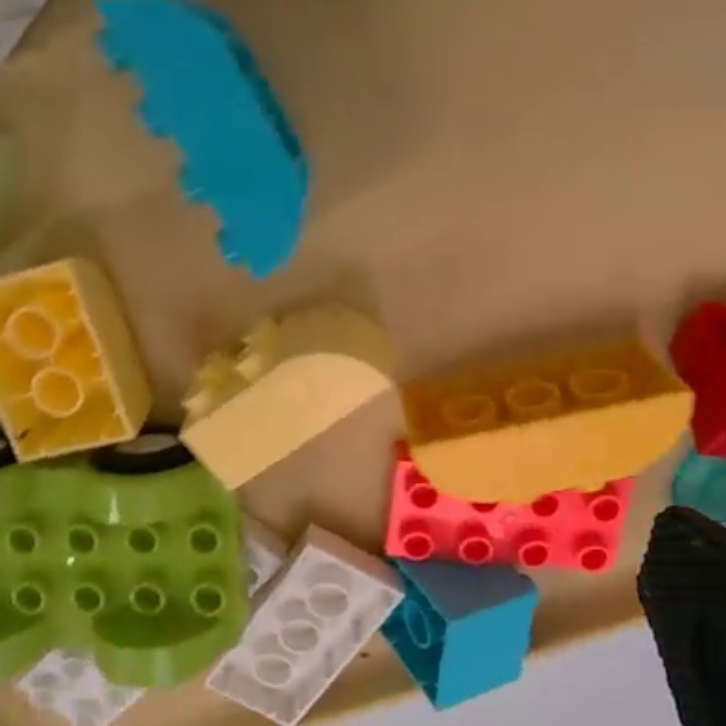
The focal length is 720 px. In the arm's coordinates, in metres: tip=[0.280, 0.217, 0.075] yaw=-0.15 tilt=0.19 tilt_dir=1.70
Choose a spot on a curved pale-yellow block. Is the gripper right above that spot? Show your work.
Curved pale-yellow block: at (287, 390)
Spot straight below the gripper: (317, 360)
Gap right in the image ≈ -0.007 m
Gap up in the image ≈ -0.008 m
Image right, in the arm's axes = (cos(yaw), sin(yaw)) = (cos(-0.15), sin(-0.15)) = (0.989, -0.149)
Image up, in the arm's axes = (-sin(yaw), cos(yaw)) = (0.149, 0.989)
Move = gap right × image right + gap up × image up = -0.007 × (0.989, -0.149) + (-0.008) × (0.149, 0.989) = (-0.008, -0.007) m
Goal = tip + move = (0.280, 0.217) + (-0.008, -0.007) = (0.272, 0.210) m
Length of the move = √((-0.008)² + (-0.007)²) = 0.011 m
Lined up (within 0.02 m)? 0.011 < 0.02, so yes
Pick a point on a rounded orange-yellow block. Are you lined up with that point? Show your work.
Rounded orange-yellow block: at (543, 419)
Spot straight below the gripper: (317, 360)
Gap right in the image ≈ 0.052 m
Gap up in the image ≈ -0.015 m
Image right, in the arm's axes = (cos(yaw), sin(yaw)) = (cos(-0.15), sin(-0.15)) = (0.989, -0.149)
Image up, in the arm's axes = (-sin(yaw), cos(yaw)) = (0.149, 0.989)
Move = gap right × image right + gap up × image up = 0.052 × (0.989, -0.149) + (-0.015) × (0.149, 0.989) = (0.049, -0.023) m
Goal = tip + move = (0.280, 0.217) + (0.049, -0.023) = (0.329, 0.194) m
Length of the move = √(0.049² + (-0.023)²) = 0.054 m
Lined up (within 0.02 m)? 0.054 ≥ 0.02, so no
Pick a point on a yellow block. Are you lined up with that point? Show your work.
Yellow block: at (54, 359)
Spot straight below the gripper: (317, 360)
Gap right in the image ≈ -0.066 m
Gap up in the image ≈ -0.006 m
Image right, in the arm's axes = (cos(yaw), sin(yaw)) = (cos(-0.15), sin(-0.15)) = (0.989, -0.149)
Image up, in the arm's axes = (-sin(yaw), cos(yaw)) = (0.149, 0.989)
Move = gap right × image right + gap up × image up = -0.066 × (0.989, -0.149) + (-0.006) × (0.149, 0.989) = (-0.066, 0.004) m
Goal = tip + move = (0.280, 0.217) + (-0.066, 0.004) = (0.214, 0.221) m
Length of the move = √((-0.066)² + 0.004²) = 0.066 m
Lined up (within 0.02 m)? 0.066 ≥ 0.02, so no
